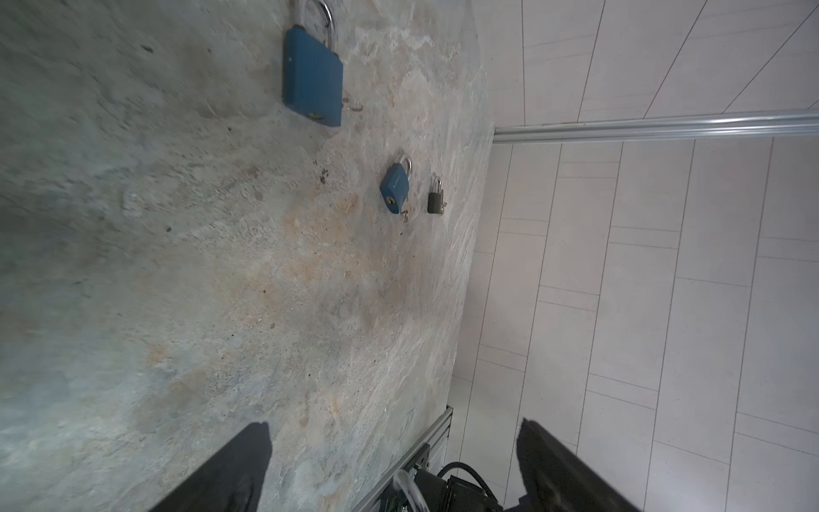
Q: What lateral and vertical jog brings the TCP onto the line toward the smaller blue padlock at column 396, row 180? A rough figure will do.
A: Right 1 cm; up 3 cm.
Q: Is the small dark padlock at column 436, row 205 within a radius of 50 cm around the gripper fingertips?
A: Yes.
Q: Give the lateral move that would center the gripper on the large blue padlock at column 314, row 68. A rough figure will do.
A: Left 5 cm.
Q: by how far is the large blue padlock at column 314, row 68 above or below the gripper axis in the wrist cam image
A rough figure will do.
A: Up 11 cm.
Q: if the hand moves 7.7 cm straight ahead, does it still fall short of the large blue padlock at column 314, row 68
A: Yes.
